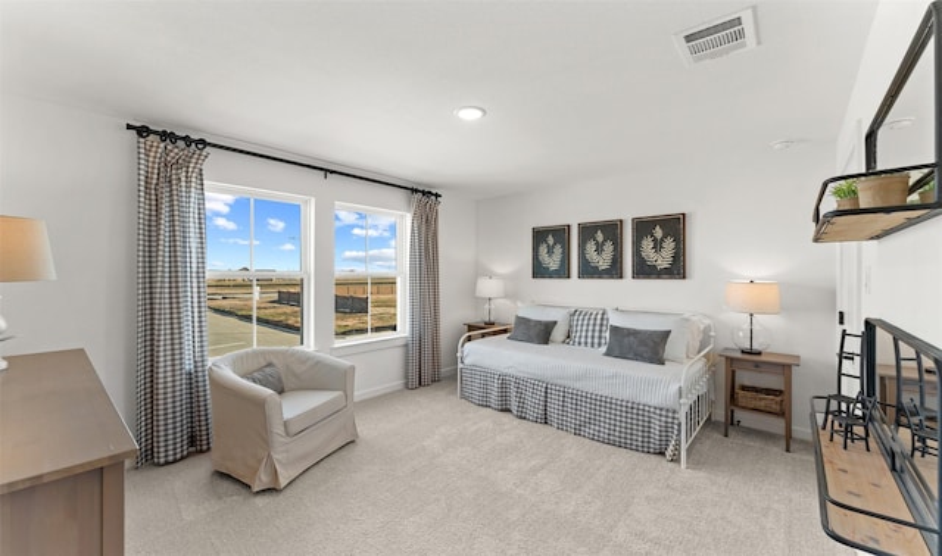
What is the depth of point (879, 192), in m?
0.949
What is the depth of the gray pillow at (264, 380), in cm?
299.7
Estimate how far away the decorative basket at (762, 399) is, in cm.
323.7
